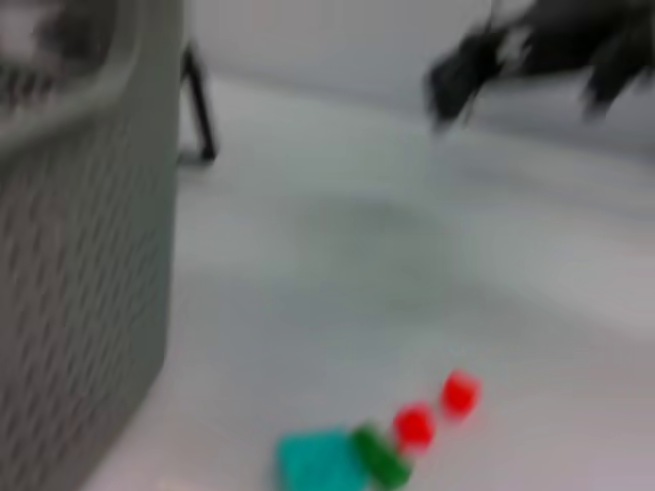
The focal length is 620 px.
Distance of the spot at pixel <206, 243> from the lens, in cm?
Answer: 45.2 cm
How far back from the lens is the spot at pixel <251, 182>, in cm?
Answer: 55.8 cm
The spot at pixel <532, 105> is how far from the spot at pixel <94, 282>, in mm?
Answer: 650 mm
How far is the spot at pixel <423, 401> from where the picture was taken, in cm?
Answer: 33.5 cm
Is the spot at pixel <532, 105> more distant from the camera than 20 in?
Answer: yes
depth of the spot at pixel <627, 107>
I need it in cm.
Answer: 72.2 cm
